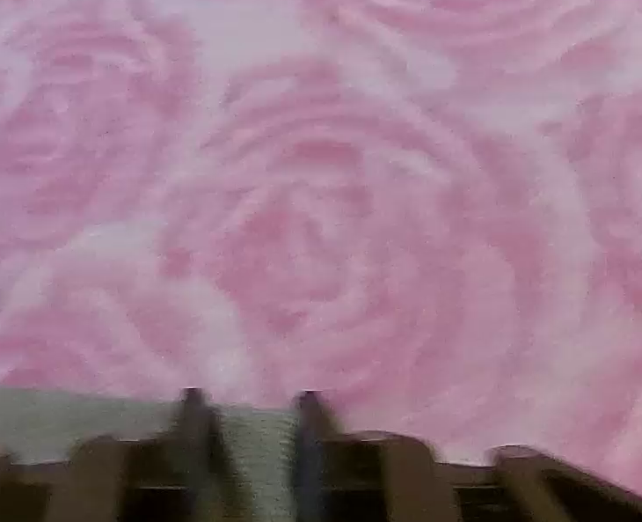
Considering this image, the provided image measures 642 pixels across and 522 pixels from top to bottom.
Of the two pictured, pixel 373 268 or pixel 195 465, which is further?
pixel 373 268

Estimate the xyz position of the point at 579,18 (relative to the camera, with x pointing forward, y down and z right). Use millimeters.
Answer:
(222, -90, 99)

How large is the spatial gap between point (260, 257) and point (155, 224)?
43 mm

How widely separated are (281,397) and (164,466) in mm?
86

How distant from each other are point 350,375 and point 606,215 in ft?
0.291

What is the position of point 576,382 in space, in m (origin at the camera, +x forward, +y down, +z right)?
(0.160, 0.031, 0.067)

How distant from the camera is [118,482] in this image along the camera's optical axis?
0.267 feet

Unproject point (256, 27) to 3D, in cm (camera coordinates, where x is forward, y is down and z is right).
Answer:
(25.9, -9.6, -2.6)

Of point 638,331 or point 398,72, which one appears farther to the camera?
point 398,72

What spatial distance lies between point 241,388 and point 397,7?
16.0 cm

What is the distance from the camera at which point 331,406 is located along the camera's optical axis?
0.566 feet

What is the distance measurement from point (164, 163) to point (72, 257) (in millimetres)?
48

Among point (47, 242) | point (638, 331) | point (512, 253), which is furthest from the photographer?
point (47, 242)

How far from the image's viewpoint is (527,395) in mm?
162

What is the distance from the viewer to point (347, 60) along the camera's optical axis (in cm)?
23.7

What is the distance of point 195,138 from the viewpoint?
0.771ft

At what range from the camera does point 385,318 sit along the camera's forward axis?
0.598ft

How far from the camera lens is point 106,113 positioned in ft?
0.836

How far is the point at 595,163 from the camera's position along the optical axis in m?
0.191

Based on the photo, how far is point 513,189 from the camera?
0.193 meters

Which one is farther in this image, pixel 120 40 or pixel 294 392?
pixel 120 40

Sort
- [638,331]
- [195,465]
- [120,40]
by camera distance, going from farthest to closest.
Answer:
[120,40] → [638,331] → [195,465]

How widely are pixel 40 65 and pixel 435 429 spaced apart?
0.245m
